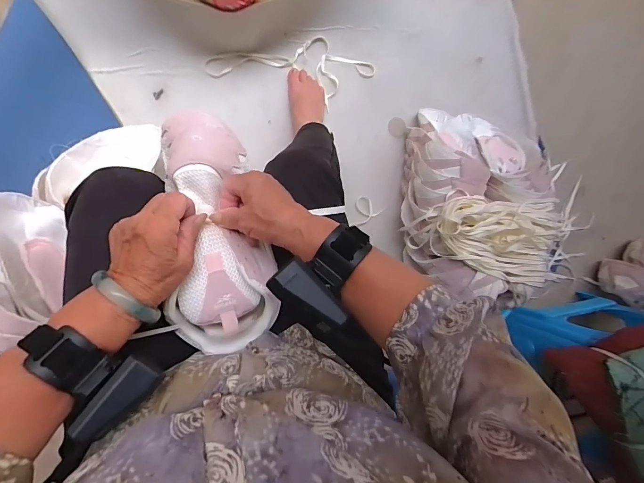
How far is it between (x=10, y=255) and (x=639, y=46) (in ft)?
4.926

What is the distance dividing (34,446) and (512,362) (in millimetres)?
340

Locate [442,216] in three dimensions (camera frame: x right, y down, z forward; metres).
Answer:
(0.238, -0.050, 0.654)

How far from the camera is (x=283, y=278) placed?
267mm

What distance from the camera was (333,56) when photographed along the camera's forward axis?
0.792 m

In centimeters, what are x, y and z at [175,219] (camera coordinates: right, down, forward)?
(-13.2, -2.0, 30.0)

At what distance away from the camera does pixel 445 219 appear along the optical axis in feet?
2.131

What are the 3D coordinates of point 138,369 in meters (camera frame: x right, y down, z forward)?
(-0.151, 0.105, 0.271)

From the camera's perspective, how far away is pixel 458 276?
701 mm

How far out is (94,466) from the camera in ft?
0.682

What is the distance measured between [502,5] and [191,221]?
0.894 meters

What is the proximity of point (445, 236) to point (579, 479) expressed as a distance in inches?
20.14

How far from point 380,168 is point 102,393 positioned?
703 millimetres

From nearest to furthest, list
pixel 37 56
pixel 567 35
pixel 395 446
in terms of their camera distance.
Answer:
pixel 395 446, pixel 37 56, pixel 567 35

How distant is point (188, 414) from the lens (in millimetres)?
223

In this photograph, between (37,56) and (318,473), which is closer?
(318,473)

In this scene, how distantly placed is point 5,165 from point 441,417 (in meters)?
0.899

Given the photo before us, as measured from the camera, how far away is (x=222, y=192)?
358 millimetres

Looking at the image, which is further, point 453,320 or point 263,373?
point 263,373

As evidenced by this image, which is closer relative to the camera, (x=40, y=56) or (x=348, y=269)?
(x=348, y=269)

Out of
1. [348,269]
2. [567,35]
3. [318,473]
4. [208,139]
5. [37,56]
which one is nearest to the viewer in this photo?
[318,473]

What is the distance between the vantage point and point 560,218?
936 mm

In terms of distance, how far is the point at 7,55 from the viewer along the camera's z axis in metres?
0.626
